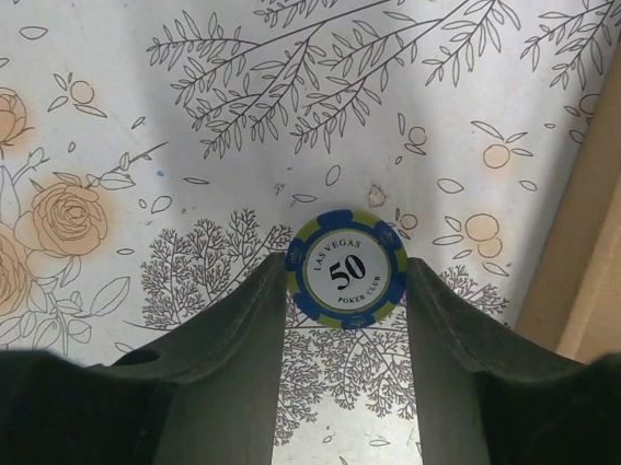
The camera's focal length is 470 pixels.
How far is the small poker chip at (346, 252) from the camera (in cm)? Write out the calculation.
Actual size ≈ 3.9 cm
Opposite edges: (346, 210), (346, 328)
Size in the image = 328 - 210 = 118 px
Depth = focal length × actual size / size in the image = 470 × 3.9 / 118 = 15.5 cm
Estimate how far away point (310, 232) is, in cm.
14.9
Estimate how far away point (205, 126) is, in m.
0.154
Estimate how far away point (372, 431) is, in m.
0.175
